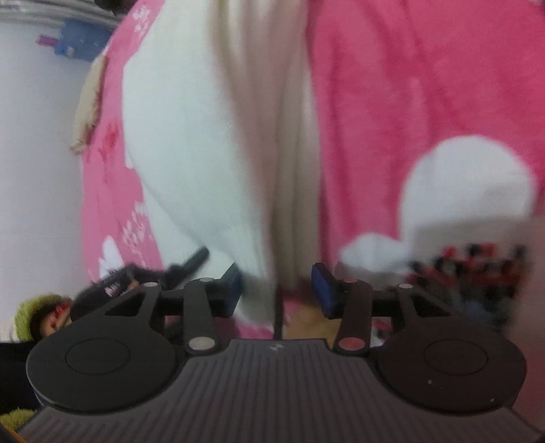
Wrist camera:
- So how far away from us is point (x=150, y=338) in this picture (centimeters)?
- I'd say 5.5 centimeters.
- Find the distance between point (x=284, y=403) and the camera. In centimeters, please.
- 4.0 centimeters.
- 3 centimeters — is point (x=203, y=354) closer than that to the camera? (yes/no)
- No.
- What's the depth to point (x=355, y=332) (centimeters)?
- The camera is 6.4 centimeters from point (x=355, y=332).
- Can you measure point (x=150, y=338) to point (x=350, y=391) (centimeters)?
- approx 5.1 centimeters
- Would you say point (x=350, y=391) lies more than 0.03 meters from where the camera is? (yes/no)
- Yes.
